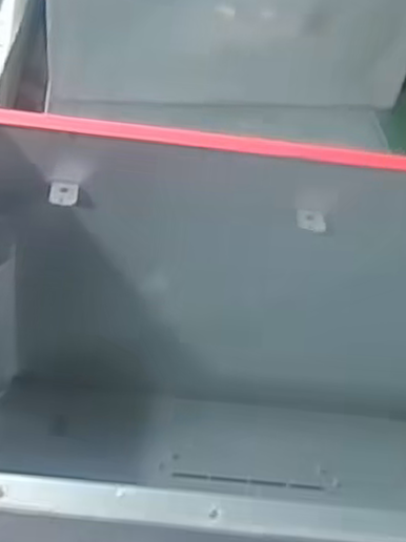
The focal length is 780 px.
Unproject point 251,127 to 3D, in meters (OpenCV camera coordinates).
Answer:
(0.070, -0.211, 1.159)

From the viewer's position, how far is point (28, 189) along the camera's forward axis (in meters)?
0.570

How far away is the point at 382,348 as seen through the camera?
34.89 inches

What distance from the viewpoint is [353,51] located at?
3.701ft

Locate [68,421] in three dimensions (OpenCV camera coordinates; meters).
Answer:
(-0.128, 0.144, 0.737)

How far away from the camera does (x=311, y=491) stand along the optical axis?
2.361 ft

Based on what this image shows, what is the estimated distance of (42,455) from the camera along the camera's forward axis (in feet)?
2.324

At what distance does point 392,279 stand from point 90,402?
0.354m

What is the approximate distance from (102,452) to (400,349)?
0.353 meters

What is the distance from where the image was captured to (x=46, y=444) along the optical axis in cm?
71.6

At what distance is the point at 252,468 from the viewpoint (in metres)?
0.724

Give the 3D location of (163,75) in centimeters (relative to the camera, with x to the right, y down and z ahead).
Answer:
(-5.6, -27.1, 107.8)

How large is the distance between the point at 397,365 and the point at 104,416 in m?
0.333

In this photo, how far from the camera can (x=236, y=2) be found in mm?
1054

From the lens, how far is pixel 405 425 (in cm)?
86.6
